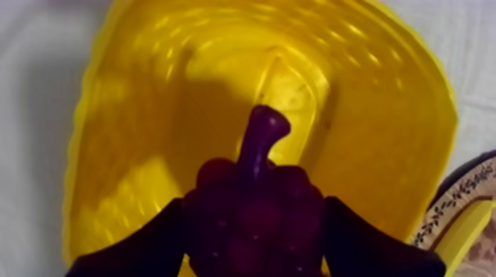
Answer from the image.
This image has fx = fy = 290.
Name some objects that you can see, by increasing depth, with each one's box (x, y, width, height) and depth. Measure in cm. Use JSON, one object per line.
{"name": "yellow plastic basket", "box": [63, 0, 394, 264], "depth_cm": 21.2}
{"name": "patterned plate", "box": [412, 151, 84, 126], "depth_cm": 25.3}

